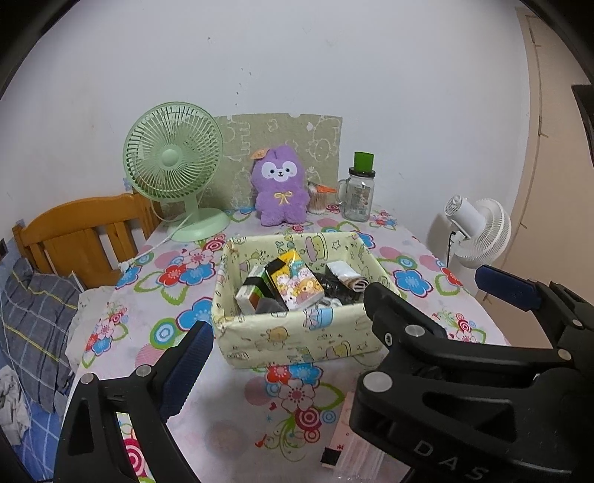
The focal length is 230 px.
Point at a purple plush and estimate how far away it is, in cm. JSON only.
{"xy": [280, 190], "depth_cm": 53.8}
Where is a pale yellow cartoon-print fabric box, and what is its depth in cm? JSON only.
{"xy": [297, 334], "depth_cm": 20.9}
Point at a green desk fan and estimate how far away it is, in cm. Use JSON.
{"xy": [175, 167], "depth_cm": 36.5}
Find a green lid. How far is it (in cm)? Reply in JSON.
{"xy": [364, 162], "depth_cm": 52.5}
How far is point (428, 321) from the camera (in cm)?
7.0
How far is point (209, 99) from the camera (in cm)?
47.0
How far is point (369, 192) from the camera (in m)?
0.56
